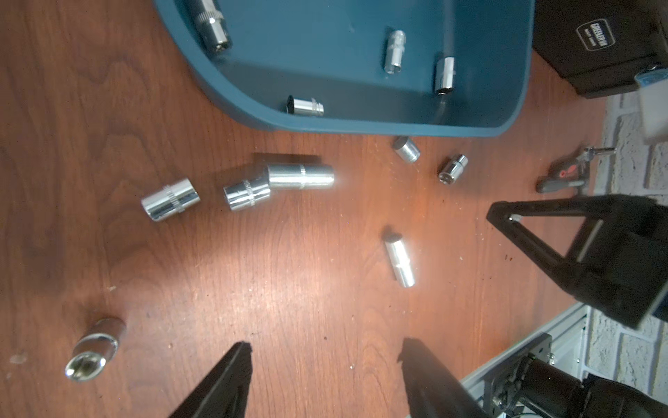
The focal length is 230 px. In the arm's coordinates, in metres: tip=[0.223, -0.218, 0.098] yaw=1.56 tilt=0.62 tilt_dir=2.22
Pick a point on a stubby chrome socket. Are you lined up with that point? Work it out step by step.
Stubby chrome socket: pixel (207, 16)
Spot straight below the gripper: (271, 273)
Gap right in the picture ≈ -0.035 m
Gap up in the picture ≈ 0.142 m
Picture right, in the arm's axes = (cos(yaw), sin(yaw)) = (cos(1.56), sin(1.56)) = (0.011, 1.000)
Picture up, in the arm's axes = (-sin(yaw), cos(yaw)) = (-1.000, 0.011)
Move = gap right × picture right + gap up × picture up = -0.035 × (0.011, 1.000) + 0.142 × (-1.000, 0.011) = (-0.142, -0.033) m
Target = tip + move = (0.223, -0.218) + (-0.142, -0.033) = (0.081, -0.251) m
Distance to move = √((-0.142)² + (-0.033)²) = 0.146 m
Lined up (within 0.02 m)? 0.146 ≥ 0.02, so no
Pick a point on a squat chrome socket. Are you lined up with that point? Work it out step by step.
Squat chrome socket: pixel (168, 202)
Spot straight below the gripper: (271, 273)
Gap right in the picture ≈ -0.058 m
Gap up in the picture ≈ 0.051 m
Picture right, in the arm's axes = (cos(yaw), sin(yaw)) = (cos(1.56), sin(1.56)) = (0.011, 1.000)
Picture up, in the arm's axes = (-sin(yaw), cos(yaw)) = (-1.000, 0.011)
Move = gap right × picture right + gap up × picture up = -0.058 × (0.011, 1.000) + 0.051 × (-1.000, 0.011) = (-0.052, -0.057) m
Target = tip + move = (0.223, -0.218) + (-0.052, -0.057) = (0.171, -0.275) m
Distance to move = √((-0.052)² + (-0.057)²) = 0.077 m
Lined up (within 0.02 m)? 0.077 ≥ 0.02, so no
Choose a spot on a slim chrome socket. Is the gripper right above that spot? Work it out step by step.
Slim chrome socket: pixel (247, 193)
Spot straight below the gripper: (271, 273)
Gap right in the picture ≈ -0.018 m
Gap up in the picture ≈ 0.056 m
Picture right, in the arm's axes = (cos(yaw), sin(yaw)) = (cos(1.56), sin(1.56)) = (0.011, 1.000)
Picture up, in the arm's axes = (-sin(yaw), cos(yaw)) = (-1.000, 0.011)
Move = gap right × picture right + gap up × picture up = -0.018 × (0.011, 1.000) + 0.056 × (-1.000, 0.011) = (-0.056, -0.017) m
Target = tip + move = (0.223, -0.218) + (-0.056, -0.017) = (0.167, -0.235) m
Distance to move = √((-0.056)² + (-0.017)²) = 0.059 m
Lined up (within 0.02 m)? 0.059 ≥ 0.02, so no
